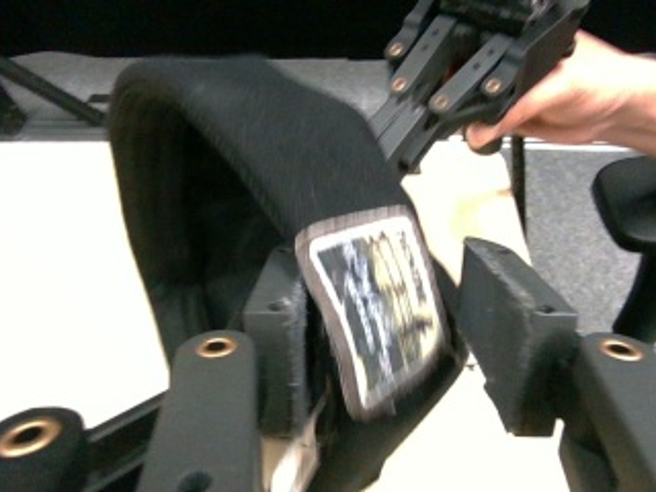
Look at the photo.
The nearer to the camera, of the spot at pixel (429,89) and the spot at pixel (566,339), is the spot at pixel (566,339).
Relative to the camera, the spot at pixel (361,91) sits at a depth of 143 centimetres.
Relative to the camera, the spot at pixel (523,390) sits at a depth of 8 centimetres.
